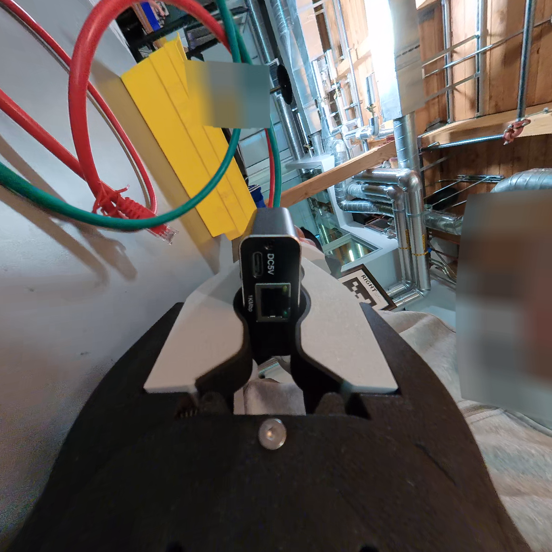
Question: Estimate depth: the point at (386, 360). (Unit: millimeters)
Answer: The camera sees the point at (386, 360) at a depth of 70 mm.

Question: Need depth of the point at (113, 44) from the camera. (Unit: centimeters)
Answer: The point at (113, 44) appears at a camera distance of 39.7 cm.

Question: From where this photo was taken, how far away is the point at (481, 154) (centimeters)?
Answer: The point at (481, 154) lies at roughly 259.1 cm from the camera.

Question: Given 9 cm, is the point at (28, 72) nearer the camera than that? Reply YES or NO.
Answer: NO

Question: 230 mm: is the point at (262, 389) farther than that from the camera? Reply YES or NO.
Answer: YES

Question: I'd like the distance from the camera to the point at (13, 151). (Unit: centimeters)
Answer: The distance between the lens and the point at (13, 151) is 10.3 cm.

